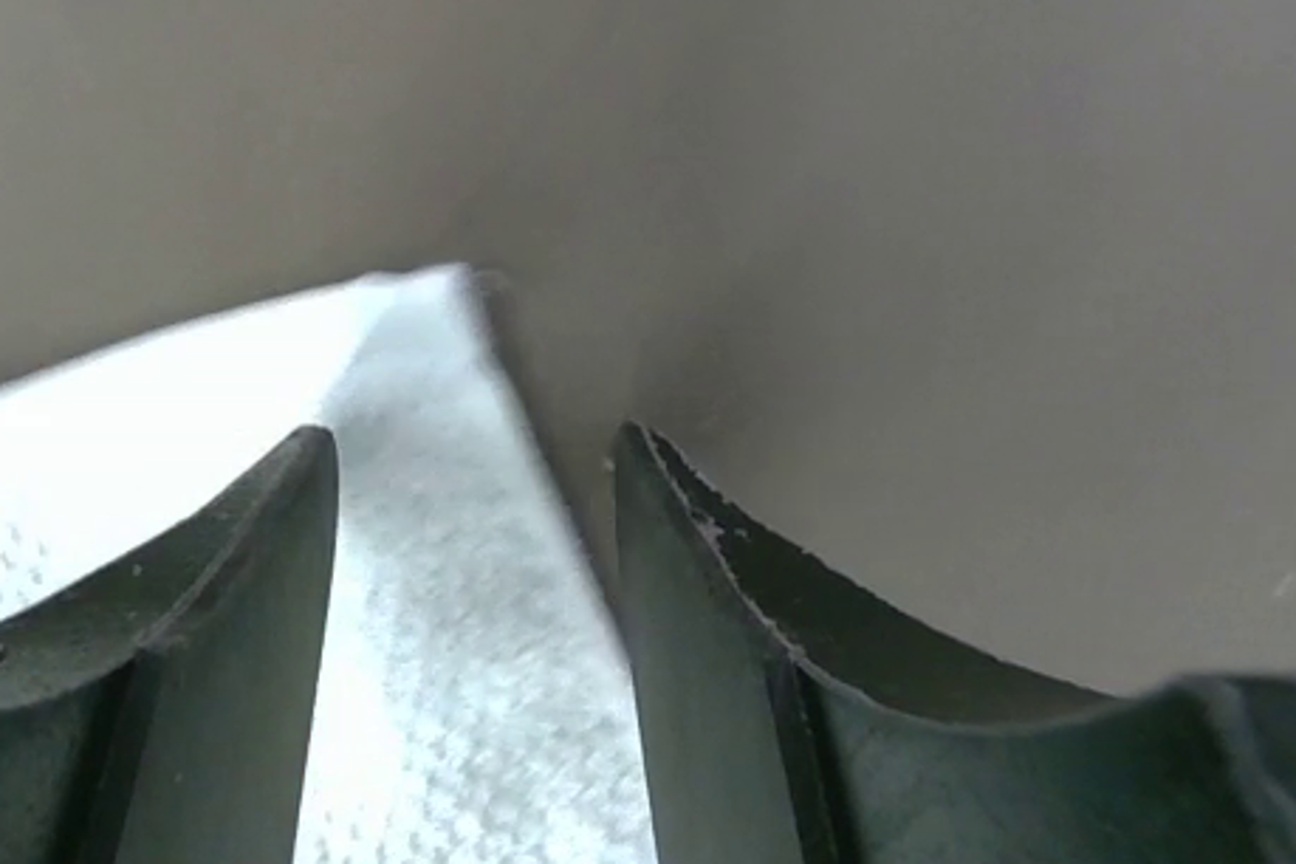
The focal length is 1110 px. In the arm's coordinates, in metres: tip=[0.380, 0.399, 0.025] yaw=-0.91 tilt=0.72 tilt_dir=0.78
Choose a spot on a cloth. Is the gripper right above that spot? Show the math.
Cloth: at (475, 828)
Spot straight below the gripper: (478, 442)
Offset right in the image ~ 0.000 m
Offset up in the image ~ -0.061 m
Image right, in the arm's axes = (cos(yaw), sin(yaw)) = (cos(-0.91), sin(-0.91)) = (0.614, -0.790)
Image up, in the arm's axes = (-sin(yaw), cos(yaw)) = (0.790, 0.614)
Move = offset right * image right + offset up * image up = 0.000 * (0.614, -0.790) + (-0.061) * (0.790, 0.614) = (-0.048, -0.037) m
New position = tip + move = (0.380, 0.399) + (-0.048, -0.037) = (0.332, 0.362) m
Distance to move = sqrt((-0.048)**2 + (-0.037)**2) = 0.061 m
Lined up (within 0.02 m)? 0.061 >= 0.02, so no
